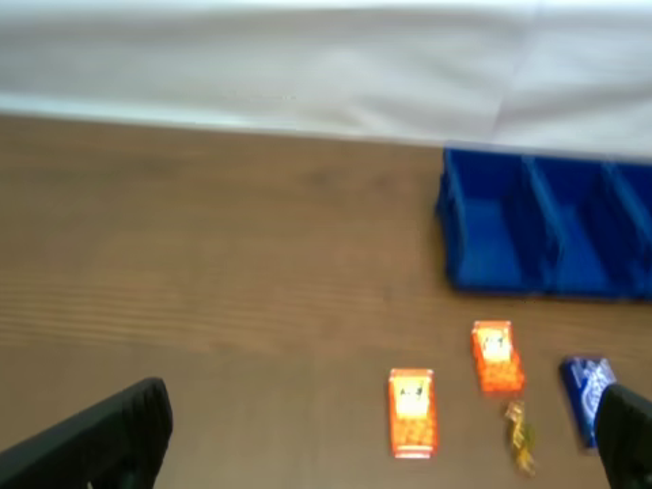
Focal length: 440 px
Operator: Figure out the length of the orange box at 412,405.
Robot: ~0.073 metres
Operator: Distance, the orange candy at 496,355 to the orange box at 412,405?
Robot: ~0.097 metres
Operator: Please report the distance between the lens and the tray at 520,201.
Robot: ~0.506 metres
Operator: Tell me the distance from the viewpoint to the orange candy at 496,355.
Robot: ~0.414 metres
Operator: Exceeds 0.02 metres in width: the orange box at 412,405? Return a boolean.
Robot: true
Operator: how long is the thing, the orange candy at 496,355
Robot: ~0.073 metres
